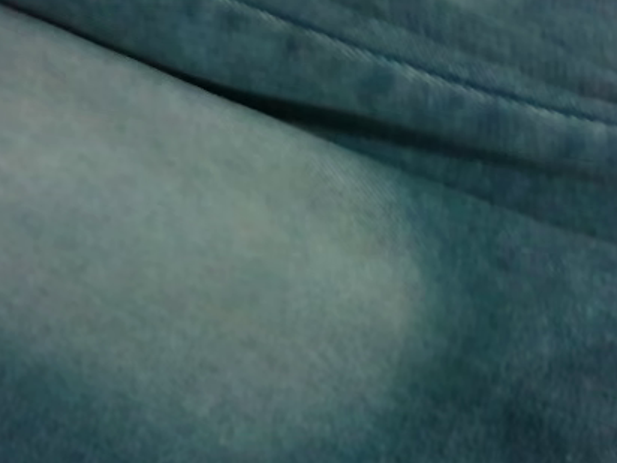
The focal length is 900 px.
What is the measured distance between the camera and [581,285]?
0.223 meters

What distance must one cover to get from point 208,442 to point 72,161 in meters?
0.083

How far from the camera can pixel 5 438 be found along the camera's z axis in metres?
0.204

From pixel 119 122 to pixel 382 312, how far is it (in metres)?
0.085

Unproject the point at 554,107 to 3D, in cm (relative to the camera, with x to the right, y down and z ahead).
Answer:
(5.9, -3.0, 21.9)

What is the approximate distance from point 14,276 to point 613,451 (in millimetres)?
148

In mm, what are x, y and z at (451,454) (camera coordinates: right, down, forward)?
(33, 51, 206)

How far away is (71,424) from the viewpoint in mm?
207

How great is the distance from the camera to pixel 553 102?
0.219 metres

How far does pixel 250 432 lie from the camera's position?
0.680 ft

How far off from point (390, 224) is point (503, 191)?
0.031m

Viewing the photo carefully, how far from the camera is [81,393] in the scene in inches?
8.27

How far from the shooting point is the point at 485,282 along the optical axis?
8.87 inches

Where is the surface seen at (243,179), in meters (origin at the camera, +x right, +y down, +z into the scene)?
(-0.017, -0.014, 0.236)

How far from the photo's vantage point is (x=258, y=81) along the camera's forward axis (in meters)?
0.235

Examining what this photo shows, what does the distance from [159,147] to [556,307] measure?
10.9cm

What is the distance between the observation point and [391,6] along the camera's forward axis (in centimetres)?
23.1

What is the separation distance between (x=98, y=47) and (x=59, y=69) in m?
0.012
